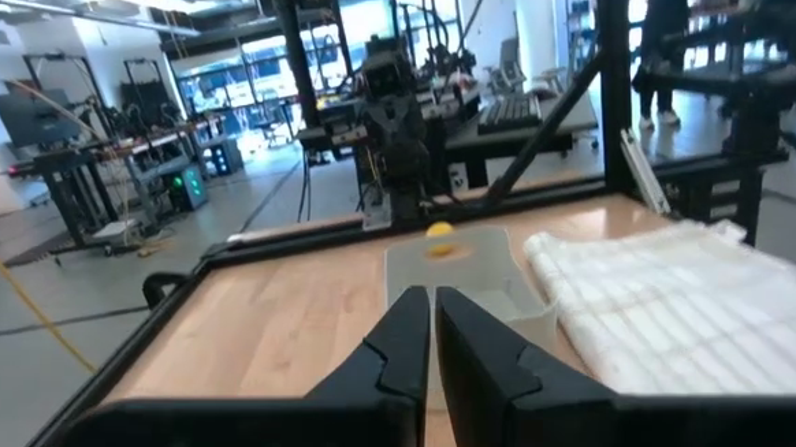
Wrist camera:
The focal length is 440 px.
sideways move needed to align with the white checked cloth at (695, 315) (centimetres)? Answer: Right by 25.3 centimetres
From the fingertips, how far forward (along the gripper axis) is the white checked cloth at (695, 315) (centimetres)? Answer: 24.0 centimetres
